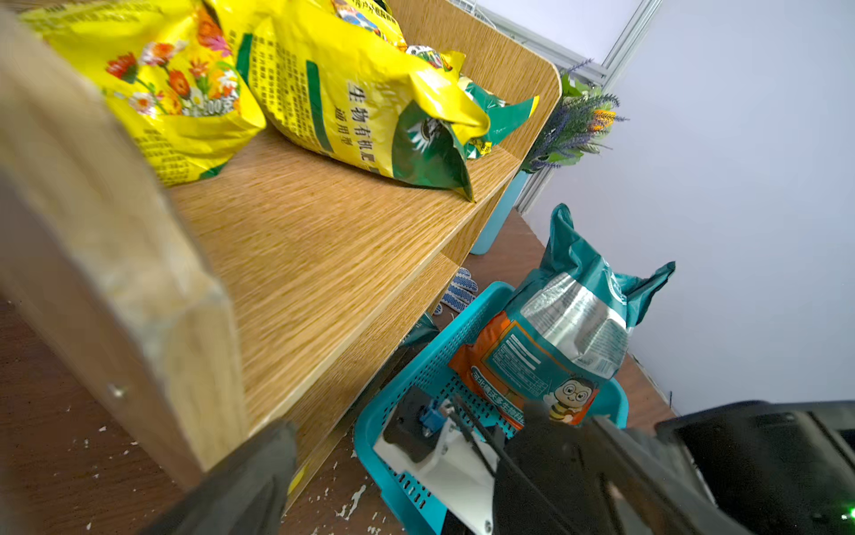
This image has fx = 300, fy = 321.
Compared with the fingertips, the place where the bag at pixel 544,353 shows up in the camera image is higher.
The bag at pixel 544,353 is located 33.5 centimeters from the end effector's fingertips.
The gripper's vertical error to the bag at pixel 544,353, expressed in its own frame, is 18.5 centimeters down.
